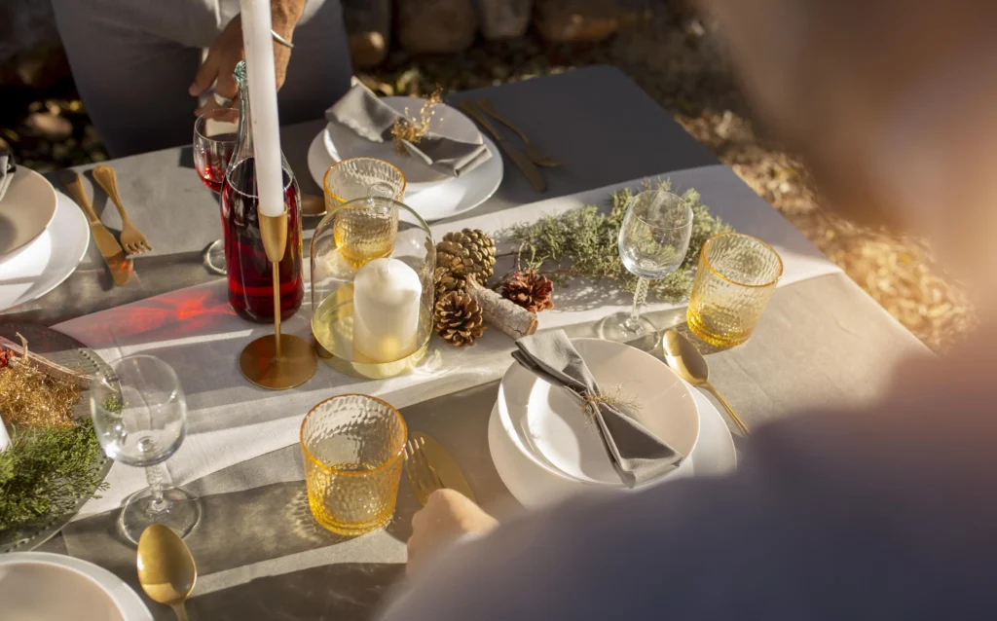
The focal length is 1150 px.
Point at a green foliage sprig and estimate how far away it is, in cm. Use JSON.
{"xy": [599, 243], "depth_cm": 144.5}
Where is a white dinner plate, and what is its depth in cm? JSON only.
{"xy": [563, 489], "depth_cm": 113.0}
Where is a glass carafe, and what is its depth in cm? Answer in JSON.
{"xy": [247, 231], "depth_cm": 125.6}
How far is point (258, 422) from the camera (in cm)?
120.8
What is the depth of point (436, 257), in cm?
137.9
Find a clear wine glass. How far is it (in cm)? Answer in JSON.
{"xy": [143, 439], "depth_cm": 107.2}
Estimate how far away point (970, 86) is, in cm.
57.4
